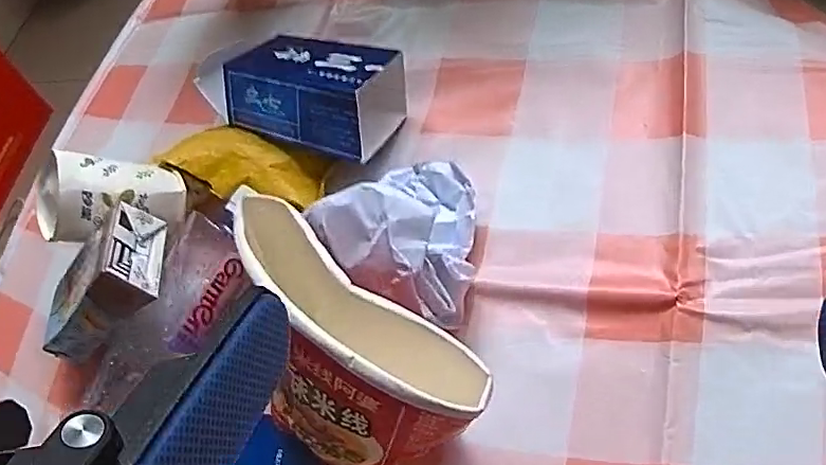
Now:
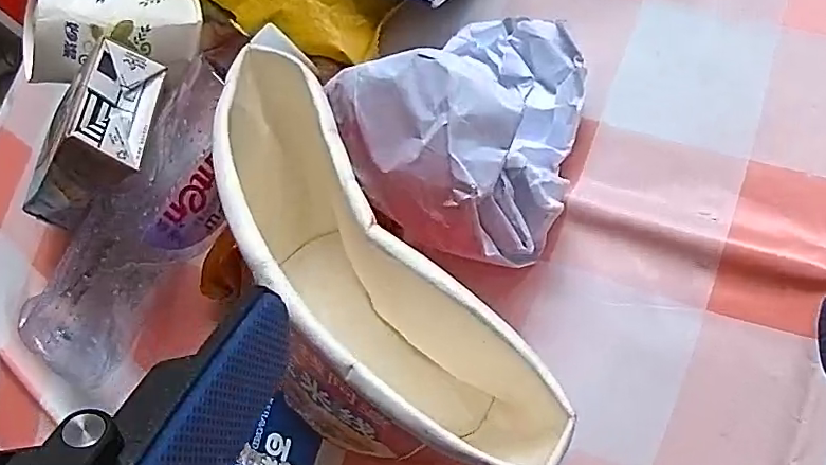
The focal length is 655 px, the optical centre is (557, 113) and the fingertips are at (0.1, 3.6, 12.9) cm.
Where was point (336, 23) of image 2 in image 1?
[290, 183]
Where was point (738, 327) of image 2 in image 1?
[610, 345]
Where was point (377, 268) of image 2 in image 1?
[350, 320]
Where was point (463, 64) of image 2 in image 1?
[392, 191]
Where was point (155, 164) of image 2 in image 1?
[169, 293]
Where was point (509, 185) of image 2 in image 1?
[432, 266]
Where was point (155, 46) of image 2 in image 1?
[153, 209]
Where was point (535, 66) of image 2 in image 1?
[438, 193]
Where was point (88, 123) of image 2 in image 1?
[117, 262]
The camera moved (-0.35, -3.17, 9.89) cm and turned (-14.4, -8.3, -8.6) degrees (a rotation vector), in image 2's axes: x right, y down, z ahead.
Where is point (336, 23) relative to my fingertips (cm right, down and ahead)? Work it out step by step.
Match in image 1: (290, 183)
Lens distortion: too large to triangulate
Depth by eye ≈ 26.7 cm
Right of the camera ≈ -9.5 cm
Down from the camera ≈ -3.8 cm
Offset = (right, down, depth) - fingertips = (-9.5, -3.8, 26.7) - (0.1, 3.6, 12.9) = (-9.6, -7.4, 13.8) cm
Between the fingers? no
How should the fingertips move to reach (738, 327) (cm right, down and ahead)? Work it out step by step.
Match in image 1: (610, 345)
Lens distortion: large, but it mostly cancels out here
Without the rotation = (610, 345) rotated by (14.4, 8.3, 8.6) degrees = (679, 186)
Shift in y = 186 - 327 = -141 px
Pixels from centre = 186 - 113 = 73 px
Depth = (focal length × move down - pixels from centre × move ahead) / shift = (655 × (-3.17) - 73 × 9.89) / (-141) = (-2076.35 - 721.97) / (-141) = -2798.32 / (-141) = 19.8 cm
Right of the camera ≈ 5.9 cm
Down from the camera ≈ 7.0 cm
Offset = (right, down, depth) - fingertips = (5.9, 7.0, 19.8) - (0.1, 3.6, 12.9) = (5.8, 3.4, 6.9) cm
Between the fingers? no
